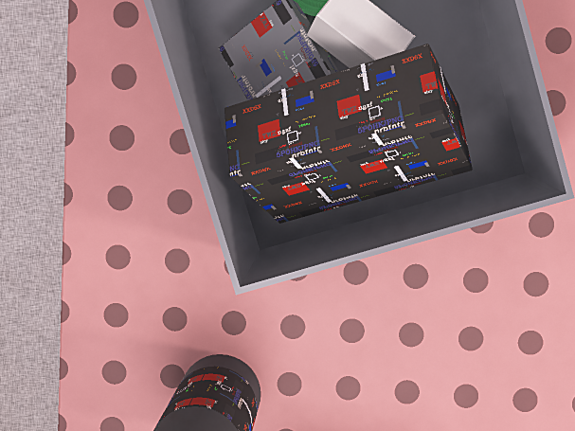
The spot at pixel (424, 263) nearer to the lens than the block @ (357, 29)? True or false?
False.
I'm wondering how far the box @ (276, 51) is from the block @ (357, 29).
8.2cm.
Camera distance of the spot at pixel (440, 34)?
86.3cm.
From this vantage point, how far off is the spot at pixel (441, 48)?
86.4cm.
